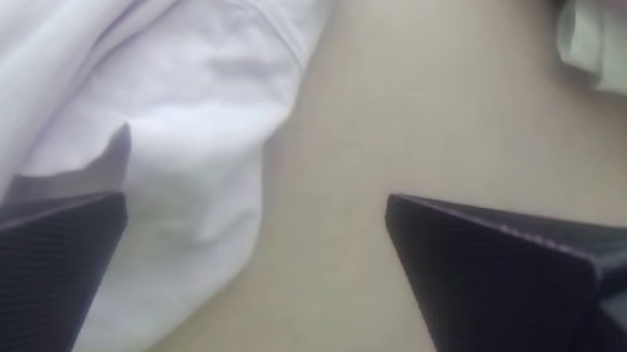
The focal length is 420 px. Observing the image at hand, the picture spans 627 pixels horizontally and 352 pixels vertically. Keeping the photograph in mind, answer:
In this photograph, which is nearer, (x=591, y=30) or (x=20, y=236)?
(x=20, y=236)

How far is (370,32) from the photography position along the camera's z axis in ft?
0.62

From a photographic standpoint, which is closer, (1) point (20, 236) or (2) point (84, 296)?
(1) point (20, 236)

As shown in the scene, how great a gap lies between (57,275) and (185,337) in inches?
5.40

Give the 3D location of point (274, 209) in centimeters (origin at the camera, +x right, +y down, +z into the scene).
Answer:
(-1.8, 1.6, 19.2)

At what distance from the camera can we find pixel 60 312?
7.4 cm

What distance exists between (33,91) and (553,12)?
25.4 centimetres

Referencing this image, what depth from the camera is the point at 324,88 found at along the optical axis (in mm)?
189

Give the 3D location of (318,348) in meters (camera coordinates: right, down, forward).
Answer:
(0.005, 0.088, 0.203)

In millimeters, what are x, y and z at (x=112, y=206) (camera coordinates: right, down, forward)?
(-49, 9, 96)

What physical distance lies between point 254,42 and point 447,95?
104mm

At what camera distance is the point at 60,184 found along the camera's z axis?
0.12m

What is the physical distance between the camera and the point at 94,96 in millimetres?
122

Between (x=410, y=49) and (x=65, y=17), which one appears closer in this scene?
(x=65, y=17)

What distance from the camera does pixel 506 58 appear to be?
0.20 metres

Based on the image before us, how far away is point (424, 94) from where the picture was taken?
0.20 m

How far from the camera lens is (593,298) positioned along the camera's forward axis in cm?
4.7

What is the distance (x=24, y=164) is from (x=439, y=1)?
0.19 meters

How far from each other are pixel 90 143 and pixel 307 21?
88 mm

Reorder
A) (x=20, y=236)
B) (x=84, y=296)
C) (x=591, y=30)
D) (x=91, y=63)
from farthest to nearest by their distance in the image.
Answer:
(x=591, y=30) → (x=91, y=63) → (x=84, y=296) → (x=20, y=236)

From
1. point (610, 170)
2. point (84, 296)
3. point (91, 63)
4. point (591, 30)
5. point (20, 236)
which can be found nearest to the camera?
point (20, 236)

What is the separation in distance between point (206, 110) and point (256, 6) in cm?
4.0

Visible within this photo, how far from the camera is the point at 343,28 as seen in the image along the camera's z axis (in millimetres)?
187
